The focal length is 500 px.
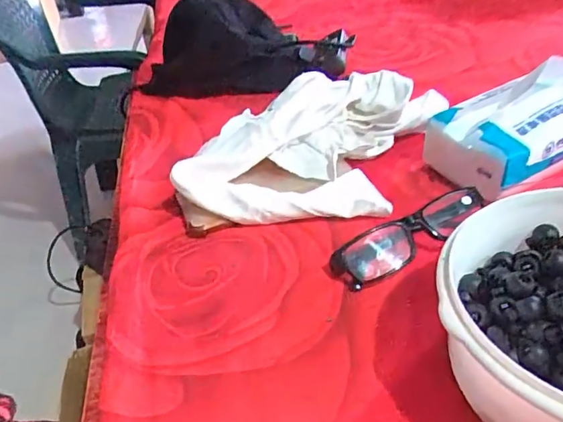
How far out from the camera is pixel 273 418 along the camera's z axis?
0.29 m

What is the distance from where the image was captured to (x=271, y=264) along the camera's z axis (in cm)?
39.9

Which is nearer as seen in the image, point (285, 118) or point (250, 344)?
point (250, 344)

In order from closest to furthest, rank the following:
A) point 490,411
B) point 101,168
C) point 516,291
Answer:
point 490,411, point 516,291, point 101,168

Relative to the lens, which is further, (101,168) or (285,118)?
(101,168)

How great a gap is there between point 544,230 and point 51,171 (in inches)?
86.36

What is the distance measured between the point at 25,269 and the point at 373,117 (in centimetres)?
184.4

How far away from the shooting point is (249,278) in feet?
1.27

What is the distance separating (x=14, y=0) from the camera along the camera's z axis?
1046mm

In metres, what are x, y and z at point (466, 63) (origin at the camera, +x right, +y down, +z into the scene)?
(0.246, -0.195, 0.660)

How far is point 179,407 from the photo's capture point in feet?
0.99

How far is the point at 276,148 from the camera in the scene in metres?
0.47

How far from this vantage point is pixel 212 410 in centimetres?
29.9

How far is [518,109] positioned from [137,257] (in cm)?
34.7

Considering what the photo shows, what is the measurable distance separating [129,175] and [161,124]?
105mm

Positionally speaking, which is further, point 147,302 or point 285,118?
point 285,118

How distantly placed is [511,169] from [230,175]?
0.24 meters

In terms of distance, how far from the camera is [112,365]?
0.33 metres

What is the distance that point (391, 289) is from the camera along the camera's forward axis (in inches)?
14.27

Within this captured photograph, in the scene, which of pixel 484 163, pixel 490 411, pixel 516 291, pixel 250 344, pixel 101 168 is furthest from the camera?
pixel 101 168

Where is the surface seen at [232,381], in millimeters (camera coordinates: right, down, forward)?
(-31, 107, 314)

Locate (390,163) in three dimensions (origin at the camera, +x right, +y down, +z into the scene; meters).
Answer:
(0.108, -0.047, 0.495)

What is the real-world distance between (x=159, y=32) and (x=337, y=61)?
400mm
